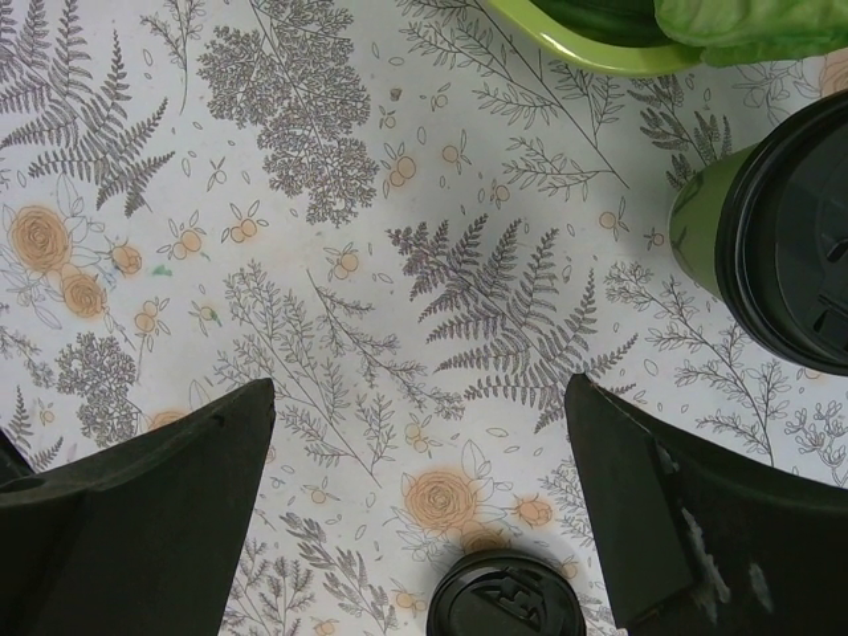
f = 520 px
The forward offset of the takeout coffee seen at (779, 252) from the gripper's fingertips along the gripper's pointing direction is 3.0 cm.
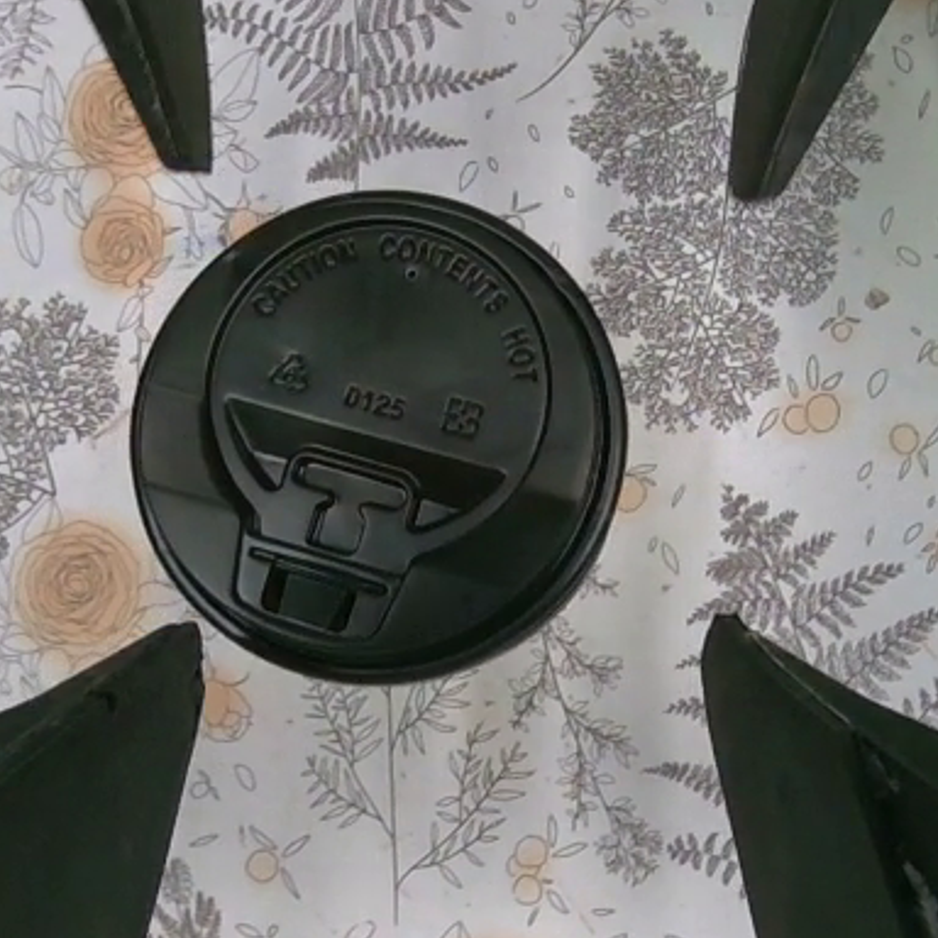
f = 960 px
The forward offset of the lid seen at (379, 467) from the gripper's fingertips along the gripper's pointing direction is 3.1 cm.
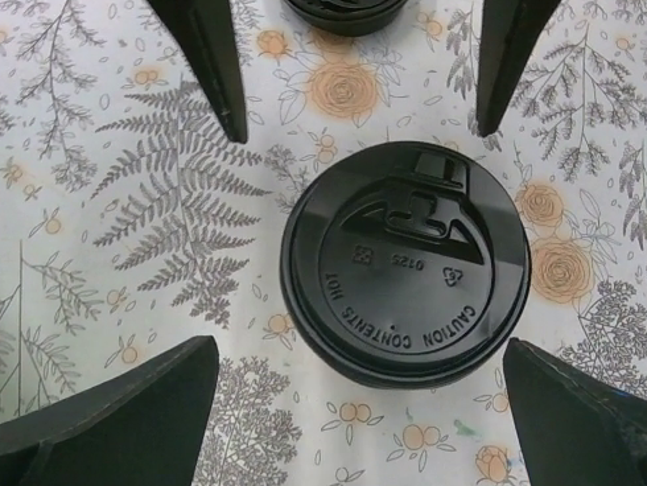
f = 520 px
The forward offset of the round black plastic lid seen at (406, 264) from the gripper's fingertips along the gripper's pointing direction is 3.6 cm.
